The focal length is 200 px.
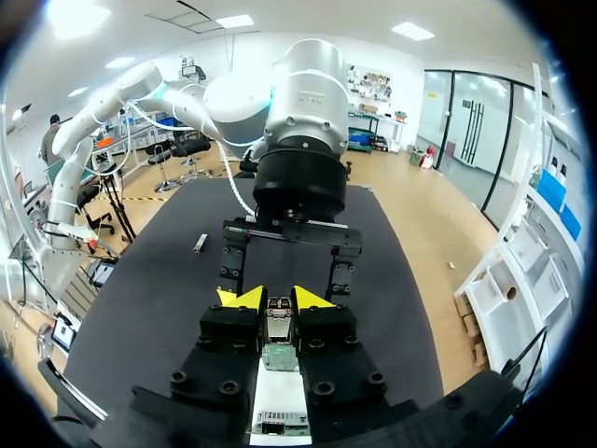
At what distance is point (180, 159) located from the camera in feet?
9.88

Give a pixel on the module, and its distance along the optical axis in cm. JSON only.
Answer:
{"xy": [278, 322], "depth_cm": 10.7}

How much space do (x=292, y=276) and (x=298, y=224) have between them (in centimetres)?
21.1

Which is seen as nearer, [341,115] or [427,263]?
[341,115]

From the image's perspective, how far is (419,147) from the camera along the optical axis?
10.617 feet

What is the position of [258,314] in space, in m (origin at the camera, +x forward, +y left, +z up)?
(0.086, 0.013, -0.046)

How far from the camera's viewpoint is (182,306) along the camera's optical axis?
0.29 metres

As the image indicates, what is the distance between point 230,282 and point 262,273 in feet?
0.62

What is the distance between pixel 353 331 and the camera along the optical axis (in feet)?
0.24

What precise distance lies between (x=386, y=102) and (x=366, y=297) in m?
4.25

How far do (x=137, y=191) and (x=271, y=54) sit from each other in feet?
10.60

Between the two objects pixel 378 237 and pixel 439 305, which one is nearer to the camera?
pixel 378 237

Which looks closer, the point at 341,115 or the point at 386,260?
the point at 341,115

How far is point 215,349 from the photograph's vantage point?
6.3 cm

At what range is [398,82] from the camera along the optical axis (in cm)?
284.4

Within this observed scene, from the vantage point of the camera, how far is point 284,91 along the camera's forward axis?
179mm

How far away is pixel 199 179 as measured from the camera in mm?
661

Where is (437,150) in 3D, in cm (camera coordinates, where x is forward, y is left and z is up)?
(300.0, -312.2, 138.7)
